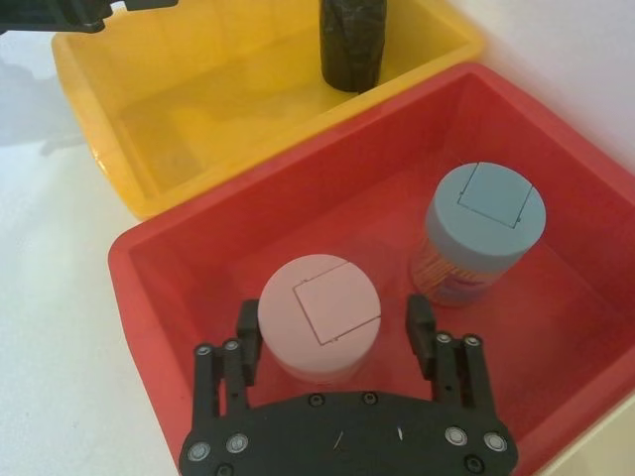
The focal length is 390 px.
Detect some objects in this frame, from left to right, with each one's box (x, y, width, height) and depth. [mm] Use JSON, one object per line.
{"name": "yellow plastic bin", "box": [53, 0, 430, 219], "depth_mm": 316}
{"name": "red plastic bin", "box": [109, 64, 526, 411], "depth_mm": 221}
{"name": "black cylinder", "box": [320, 0, 67, 93], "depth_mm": 262}

